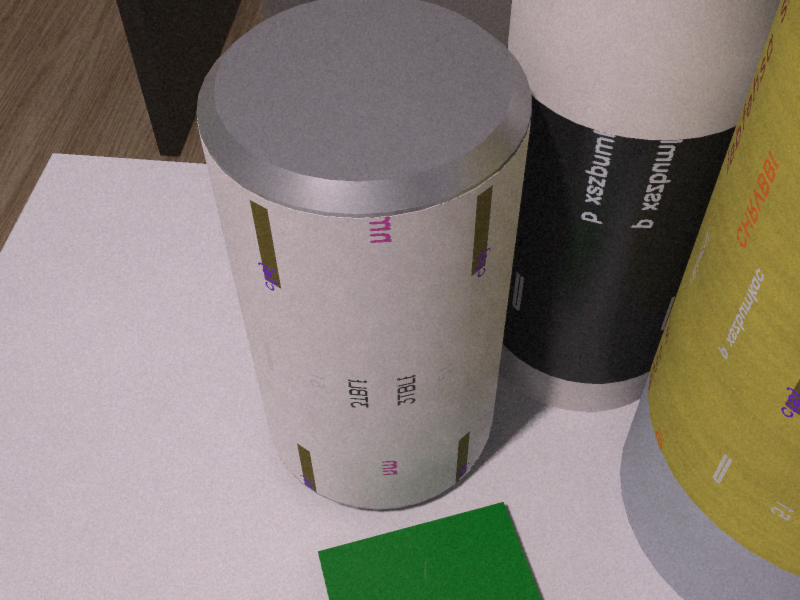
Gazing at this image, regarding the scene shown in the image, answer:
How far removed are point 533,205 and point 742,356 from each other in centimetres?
6.7

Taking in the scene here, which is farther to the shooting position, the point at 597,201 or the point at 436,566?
the point at 436,566

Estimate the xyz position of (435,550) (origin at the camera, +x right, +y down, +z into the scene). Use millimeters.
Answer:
(9, 66, 240)

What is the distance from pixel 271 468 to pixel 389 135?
0.127 metres

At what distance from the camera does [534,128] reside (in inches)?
8.02

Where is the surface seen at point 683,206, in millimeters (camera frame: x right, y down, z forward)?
(64, -21, 206)

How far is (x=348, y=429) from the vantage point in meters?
0.216

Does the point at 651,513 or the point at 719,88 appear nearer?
the point at 719,88

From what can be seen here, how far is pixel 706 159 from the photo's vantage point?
19.6 centimetres

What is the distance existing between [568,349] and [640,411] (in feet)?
0.085

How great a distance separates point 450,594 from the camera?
0.762 ft

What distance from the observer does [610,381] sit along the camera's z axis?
0.259 meters

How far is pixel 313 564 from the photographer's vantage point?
0.794ft

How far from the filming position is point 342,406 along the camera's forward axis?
0.208 metres

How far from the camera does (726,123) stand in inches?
7.45

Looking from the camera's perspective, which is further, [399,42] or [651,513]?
[651,513]

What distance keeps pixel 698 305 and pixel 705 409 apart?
22mm
